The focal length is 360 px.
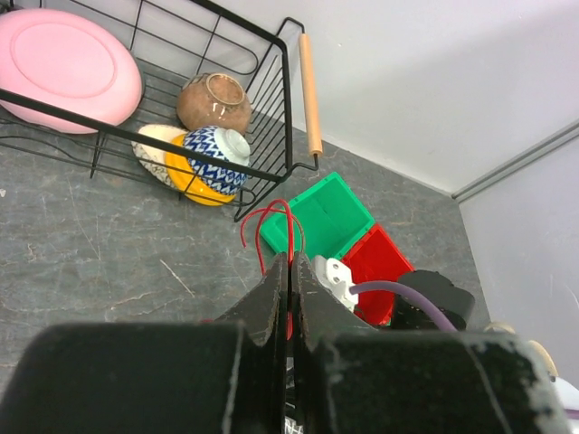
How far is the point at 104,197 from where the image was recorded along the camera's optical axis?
0.485m

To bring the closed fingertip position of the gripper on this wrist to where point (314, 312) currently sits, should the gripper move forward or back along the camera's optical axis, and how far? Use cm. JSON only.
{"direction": "back", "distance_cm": 6.5}

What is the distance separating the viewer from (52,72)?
1.522 ft

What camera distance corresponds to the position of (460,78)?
0.695 meters

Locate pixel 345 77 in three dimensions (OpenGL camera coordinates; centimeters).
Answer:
(9.8, 27.5, -68.7)

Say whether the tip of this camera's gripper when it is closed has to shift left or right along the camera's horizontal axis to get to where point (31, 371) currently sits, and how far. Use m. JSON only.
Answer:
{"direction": "left", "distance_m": 0.022}

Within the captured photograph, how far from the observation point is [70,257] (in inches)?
16.96

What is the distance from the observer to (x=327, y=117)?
0.771 metres

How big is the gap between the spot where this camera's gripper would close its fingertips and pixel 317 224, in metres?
0.523

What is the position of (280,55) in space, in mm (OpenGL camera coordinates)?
(-27, 296, -641)

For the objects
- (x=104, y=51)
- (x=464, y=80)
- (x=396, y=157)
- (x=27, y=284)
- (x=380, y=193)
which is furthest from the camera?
(x=396, y=157)

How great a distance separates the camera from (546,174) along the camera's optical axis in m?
0.841

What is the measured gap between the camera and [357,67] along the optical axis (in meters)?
0.668

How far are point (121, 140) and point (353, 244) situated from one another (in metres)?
0.396

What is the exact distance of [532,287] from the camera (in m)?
0.806

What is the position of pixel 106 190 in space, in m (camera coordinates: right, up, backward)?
(-0.263, 0.039, -0.492)

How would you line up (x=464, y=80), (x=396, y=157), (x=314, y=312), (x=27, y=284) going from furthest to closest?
1. (x=396, y=157)
2. (x=464, y=80)
3. (x=27, y=284)
4. (x=314, y=312)

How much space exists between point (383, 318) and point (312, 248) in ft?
0.562

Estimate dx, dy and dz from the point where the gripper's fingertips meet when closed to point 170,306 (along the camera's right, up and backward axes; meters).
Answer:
(-0.162, -0.097, -0.317)

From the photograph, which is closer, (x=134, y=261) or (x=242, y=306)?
(x=242, y=306)

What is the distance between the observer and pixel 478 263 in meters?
0.914

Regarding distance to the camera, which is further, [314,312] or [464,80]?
[464,80]

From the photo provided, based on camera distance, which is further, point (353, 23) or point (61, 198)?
point (353, 23)

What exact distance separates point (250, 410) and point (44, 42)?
60.0cm

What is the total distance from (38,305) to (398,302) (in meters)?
0.389

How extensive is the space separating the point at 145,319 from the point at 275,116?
483 mm
